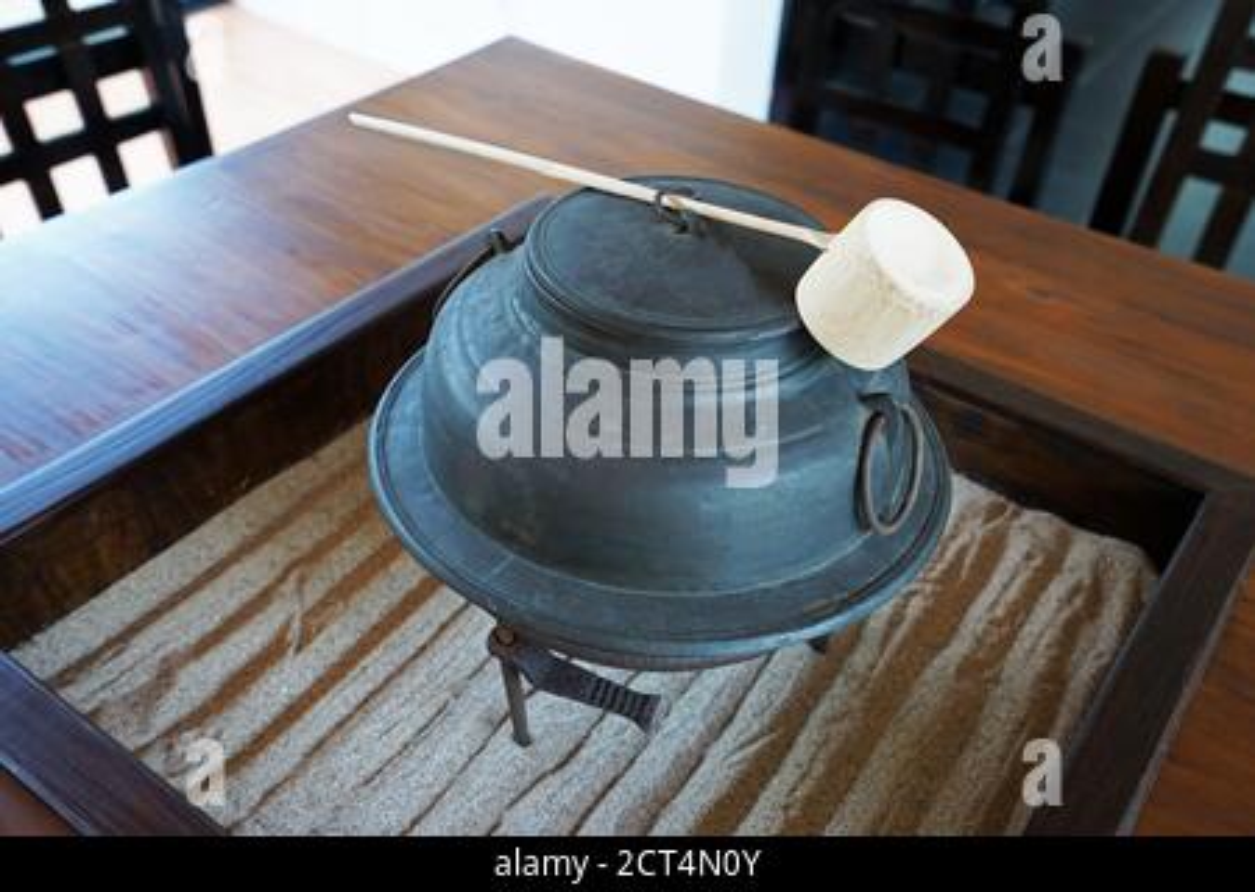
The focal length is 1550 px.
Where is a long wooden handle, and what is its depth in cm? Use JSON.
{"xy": [589, 179], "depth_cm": 96.0}
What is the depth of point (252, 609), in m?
1.19
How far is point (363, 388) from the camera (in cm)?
130.1
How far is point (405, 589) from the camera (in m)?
1.24
